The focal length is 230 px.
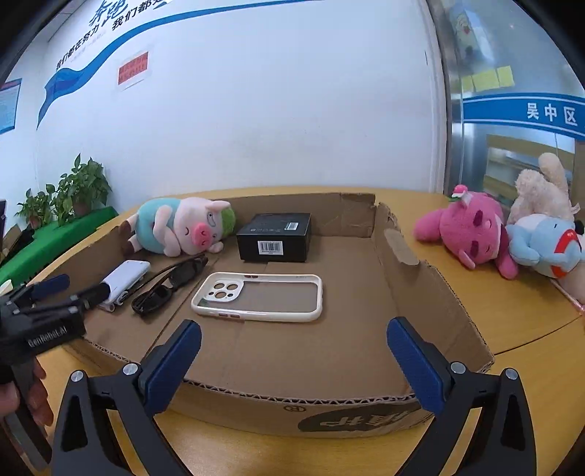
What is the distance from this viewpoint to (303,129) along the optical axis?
767 millimetres

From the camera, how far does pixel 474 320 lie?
200mm

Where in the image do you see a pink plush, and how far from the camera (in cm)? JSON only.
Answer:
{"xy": [472, 231], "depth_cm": 27.0}

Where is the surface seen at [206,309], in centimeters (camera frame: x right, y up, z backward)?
(-9.7, -6.2, -23.4)

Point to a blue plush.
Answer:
(541, 242)

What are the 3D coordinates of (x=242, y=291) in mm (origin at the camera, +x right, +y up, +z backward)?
(-62, -46, -272)

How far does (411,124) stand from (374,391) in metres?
0.929

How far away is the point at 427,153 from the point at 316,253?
77.6 cm

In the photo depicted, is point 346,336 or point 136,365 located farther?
point 346,336

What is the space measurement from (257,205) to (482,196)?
0.423 meters

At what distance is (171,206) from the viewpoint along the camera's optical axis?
0.328 meters

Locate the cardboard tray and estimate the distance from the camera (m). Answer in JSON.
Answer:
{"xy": [421, 289], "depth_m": 0.180}

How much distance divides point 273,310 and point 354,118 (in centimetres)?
79.5

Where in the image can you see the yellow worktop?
(519, 348)

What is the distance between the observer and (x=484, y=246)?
260 mm

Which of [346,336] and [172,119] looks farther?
[172,119]

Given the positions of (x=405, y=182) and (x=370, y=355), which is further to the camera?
(x=405, y=182)

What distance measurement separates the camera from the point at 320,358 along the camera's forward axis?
0.181 metres

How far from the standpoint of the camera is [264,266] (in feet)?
1.061

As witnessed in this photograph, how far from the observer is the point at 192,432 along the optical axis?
0.119m

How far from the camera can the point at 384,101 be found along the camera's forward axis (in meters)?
0.668
